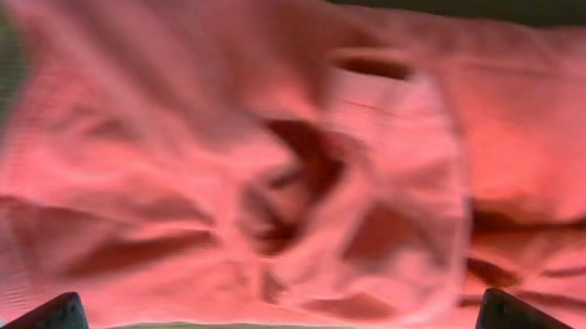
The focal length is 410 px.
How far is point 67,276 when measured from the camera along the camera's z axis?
153mm

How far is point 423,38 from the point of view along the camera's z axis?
138 millimetres

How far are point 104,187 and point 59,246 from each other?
0.098 ft

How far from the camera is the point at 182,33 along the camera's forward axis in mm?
122

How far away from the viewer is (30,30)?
13.5 centimetres

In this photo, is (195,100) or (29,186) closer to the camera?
(195,100)

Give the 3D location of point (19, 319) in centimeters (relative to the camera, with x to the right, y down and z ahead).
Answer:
(-5.3, 3.0, 7.6)

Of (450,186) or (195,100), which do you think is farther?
(450,186)

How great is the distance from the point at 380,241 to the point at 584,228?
8.2 cm

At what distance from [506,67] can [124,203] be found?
0.491ft

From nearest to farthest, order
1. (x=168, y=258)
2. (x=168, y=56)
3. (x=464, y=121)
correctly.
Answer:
1. (x=168, y=56)
2. (x=464, y=121)
3. (x=168, y=258)

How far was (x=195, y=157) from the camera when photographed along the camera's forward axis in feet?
0.45

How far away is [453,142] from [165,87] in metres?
0.10

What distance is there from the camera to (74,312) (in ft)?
0.29

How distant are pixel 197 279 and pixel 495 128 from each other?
5.15 inches

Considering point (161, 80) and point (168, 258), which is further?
point (168, 258)

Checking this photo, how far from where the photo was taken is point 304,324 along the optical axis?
7.34 inches

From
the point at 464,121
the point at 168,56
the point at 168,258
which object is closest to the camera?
the point at 168,56

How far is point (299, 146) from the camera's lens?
15.7 cm

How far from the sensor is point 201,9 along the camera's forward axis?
127mm

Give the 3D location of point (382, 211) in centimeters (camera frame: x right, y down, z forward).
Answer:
(3.5, 1.8, 15.8)

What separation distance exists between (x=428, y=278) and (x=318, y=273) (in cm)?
4.2

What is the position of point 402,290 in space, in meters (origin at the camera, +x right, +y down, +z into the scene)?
(0.041, 0.047, 0.152)
